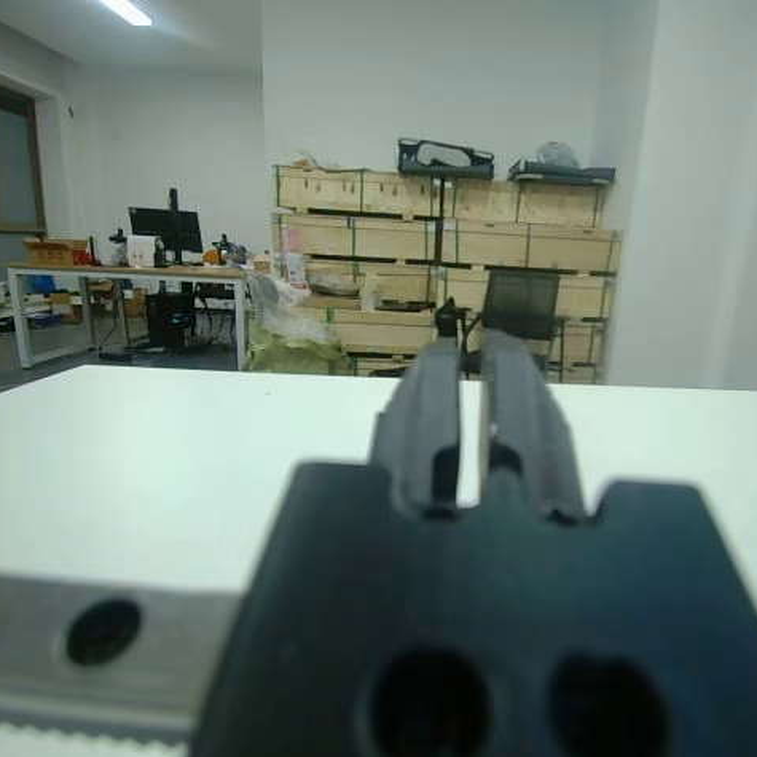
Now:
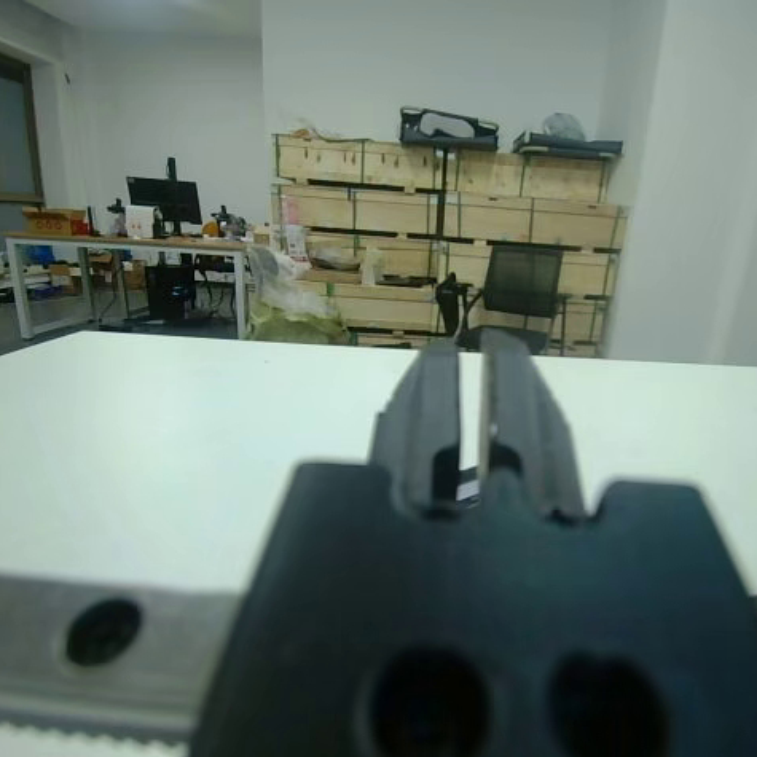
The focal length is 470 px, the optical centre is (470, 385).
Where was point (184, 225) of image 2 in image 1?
[185, 254]
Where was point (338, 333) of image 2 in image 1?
[338, 359]
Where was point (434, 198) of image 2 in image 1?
[431, 225]
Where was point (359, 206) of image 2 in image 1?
[358, 233]
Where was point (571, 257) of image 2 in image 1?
[568, 280]
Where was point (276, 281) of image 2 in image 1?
[276, 308]
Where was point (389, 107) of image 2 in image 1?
[387, 138]
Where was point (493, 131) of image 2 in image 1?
[488, 160]
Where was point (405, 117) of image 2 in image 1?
[403, 147]
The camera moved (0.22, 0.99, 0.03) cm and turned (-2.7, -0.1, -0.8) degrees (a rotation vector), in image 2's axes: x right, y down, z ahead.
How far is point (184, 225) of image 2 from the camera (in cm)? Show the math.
In image 1: (185, 254)
Lens distortion: small
Without the rotation = (185, 254) rotated by (2.7, 0.1, 0.8) degrees = (184, 226)
Shift in y = 226 - 225 = 1 px, too small to triangulate
Estimated depth: about 354.8 cm
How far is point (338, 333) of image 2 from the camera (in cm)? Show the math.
In image 1: (338, 359)
Lens distortion: small
Without the rotation = (338, 359) rotated by (2.7, 0.1, 0.8) degrees = (339, 335)
Shift in y = 335 - 333 = 2 px, too small to triangulate
Estimated depth: about 253.3 cm
